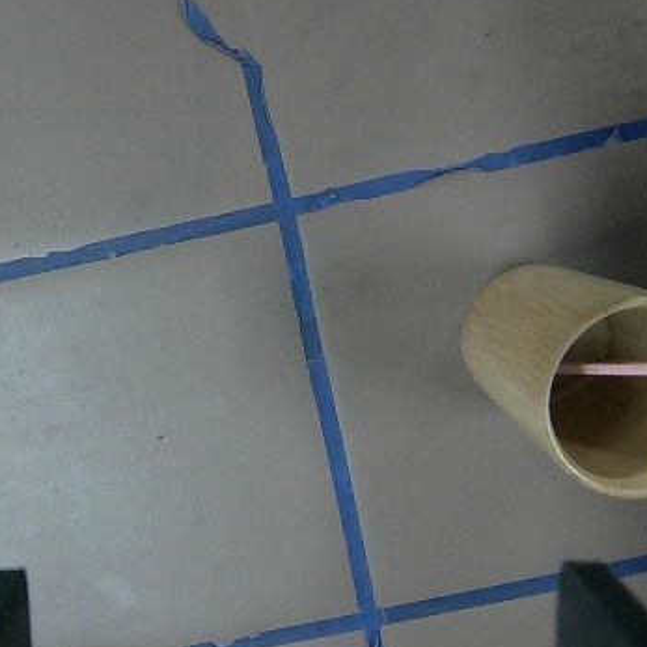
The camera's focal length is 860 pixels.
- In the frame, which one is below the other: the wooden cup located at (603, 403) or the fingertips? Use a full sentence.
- The fingertips appear below the wooden cup located at (603, 403) in the frame.
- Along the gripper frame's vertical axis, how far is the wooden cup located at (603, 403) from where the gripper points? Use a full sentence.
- For the arm to point straight at the wooden cup located at (603, 403), its up/down shift in the tool frame is 34 mm down.
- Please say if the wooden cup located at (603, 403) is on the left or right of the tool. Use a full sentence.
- Relative to my fingers, the wooden cup located at (603, 403) is on my right.
